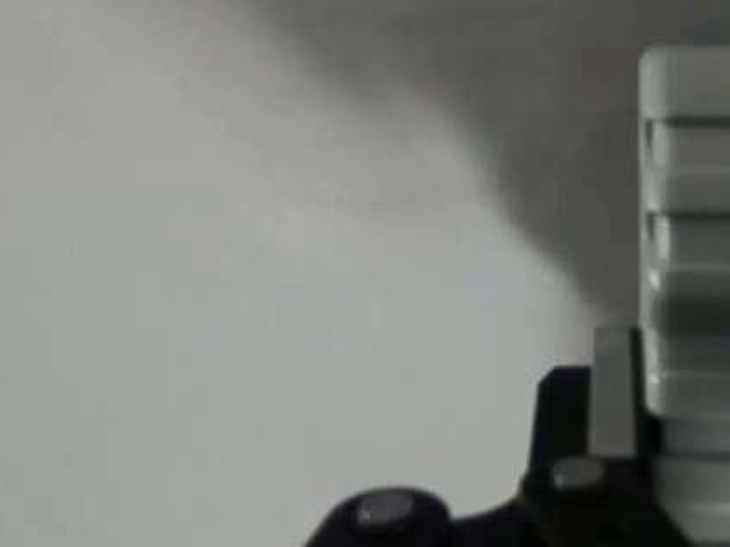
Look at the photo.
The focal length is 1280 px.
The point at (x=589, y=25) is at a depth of 0.18 metres.
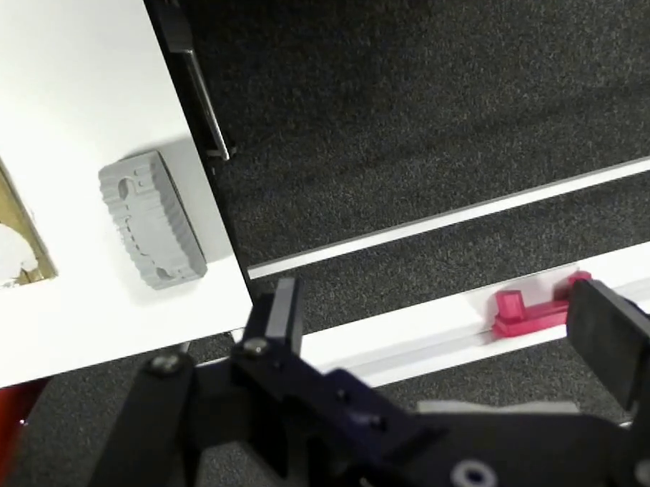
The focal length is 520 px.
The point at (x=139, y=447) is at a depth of 0.09 metres.
